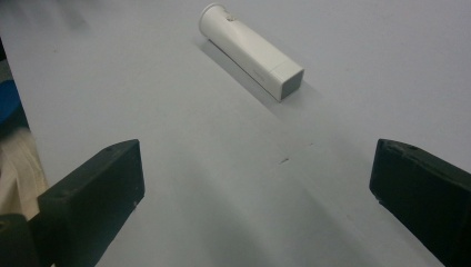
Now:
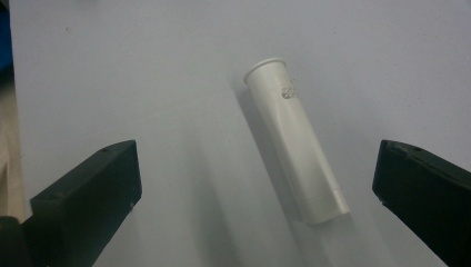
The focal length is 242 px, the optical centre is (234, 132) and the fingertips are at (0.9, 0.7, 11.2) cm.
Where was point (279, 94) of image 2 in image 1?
[224, 20]
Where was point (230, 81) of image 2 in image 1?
[192, 41]
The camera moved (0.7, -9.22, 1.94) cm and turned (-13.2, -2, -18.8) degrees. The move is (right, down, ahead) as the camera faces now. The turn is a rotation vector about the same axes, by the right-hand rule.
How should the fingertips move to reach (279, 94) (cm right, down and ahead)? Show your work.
Match in image 1: (224, 20)
Lens distortion: small
Without the rotation = (224, 20) rotated by (13.2, 2, 18.8) degrees = (284, -52)
Shift in y = -52 - 94 = -146 px
Pixels from centre = -52 - 132 = -184 px
Depth = (focal length × move down - pixels from centre × move ahead) / shift = (242 × (-9.22) - (-184) × 1.94) / (-146) = (-2231.24 - (-356.96)) / (-146) = -1874.28 / (-146) = 12.8 cm
Right of the camera = (x - centre x) × depth / focal length = (279 - 234) × 12.8 / 242 = 2.4 cm
Down from the camera = (y - centre y) × depth / focal length = (94 - 132) × 12.8 / 242 = -2.0 cm
Offset = (right, down, depth) - fingertips = (2.4, -2.0, 12.8) - (0.9, 0.7, 11.2) = (1.5, -2.7, 1.6) cm
Between the fingers? no
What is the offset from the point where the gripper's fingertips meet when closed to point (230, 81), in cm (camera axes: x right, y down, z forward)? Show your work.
Match in image 1: (192, 41)
Lens distortion: small
Without the rotation = (192, 41) rotated by (13.2, 2, 18.8) degrees = (241, -38)
Shift in y = -38 - 81 = -119 px
Pixels from centre = -38 - 132 = -170 px
Depth = (focal length × move down - pixels from centre × move ahead) / shift = (242 × (-9.22) - (-170) × 1.94) / (-119) = (-2231.24 - (-329.8)) / (-119) = -1901.44 / (-119) = 16.0 cm
Right of the camera = (x - centre x) × depth / focal length = (230 - 234) × 16.0 / 242 = -0.3 cm
Down from the camera = (y - centre y) × depth / focal length = (81 - 132) × 16.0 / 242 = -3.4 cm
Offset = (right, down, depth) - fingertips = (-0.3, -3.4, 16.0) - (0.9, 0.7, 11.2) = (-1.2, -4.1, 4.8) cm
Between the fingers? no
